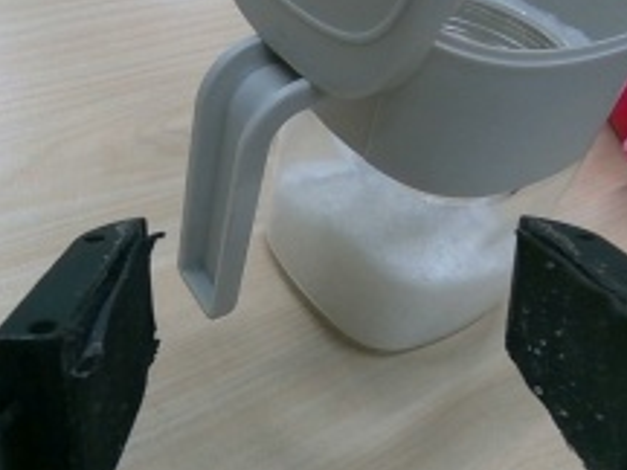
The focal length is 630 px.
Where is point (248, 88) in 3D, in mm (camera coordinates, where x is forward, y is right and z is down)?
(135, -14, -32)

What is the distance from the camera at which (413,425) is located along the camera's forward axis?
0.180m

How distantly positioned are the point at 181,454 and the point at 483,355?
9.7cm

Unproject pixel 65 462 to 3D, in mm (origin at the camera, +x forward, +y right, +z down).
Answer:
(71, -28, 26)

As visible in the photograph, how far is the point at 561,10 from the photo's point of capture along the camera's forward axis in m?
0.172

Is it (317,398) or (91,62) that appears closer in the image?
(317,398)

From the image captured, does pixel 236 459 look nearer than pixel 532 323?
No

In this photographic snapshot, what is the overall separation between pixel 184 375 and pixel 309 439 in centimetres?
3.9

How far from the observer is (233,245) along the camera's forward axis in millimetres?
150

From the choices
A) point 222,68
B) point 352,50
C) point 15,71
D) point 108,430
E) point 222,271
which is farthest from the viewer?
point 15,71

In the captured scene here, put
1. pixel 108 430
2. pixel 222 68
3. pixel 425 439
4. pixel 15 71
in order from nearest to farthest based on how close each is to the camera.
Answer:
pixel 108 430
pixel 222 68
pixel 425 439
pixel 15 71

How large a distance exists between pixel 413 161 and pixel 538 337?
0.181ft

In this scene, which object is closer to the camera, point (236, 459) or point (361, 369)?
point (236, 459)

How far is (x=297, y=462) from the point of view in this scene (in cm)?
16.7

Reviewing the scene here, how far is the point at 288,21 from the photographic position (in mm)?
123

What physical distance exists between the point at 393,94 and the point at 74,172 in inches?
5.65

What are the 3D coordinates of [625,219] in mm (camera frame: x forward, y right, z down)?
(261, 126, -7)

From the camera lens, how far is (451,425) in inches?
7.17

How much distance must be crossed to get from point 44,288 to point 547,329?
2.76 inches

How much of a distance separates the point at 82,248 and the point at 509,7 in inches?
5.78

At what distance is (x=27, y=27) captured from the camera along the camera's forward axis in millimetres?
293

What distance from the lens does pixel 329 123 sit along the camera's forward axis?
154 millimetres

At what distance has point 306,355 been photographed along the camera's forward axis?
0.626 feet
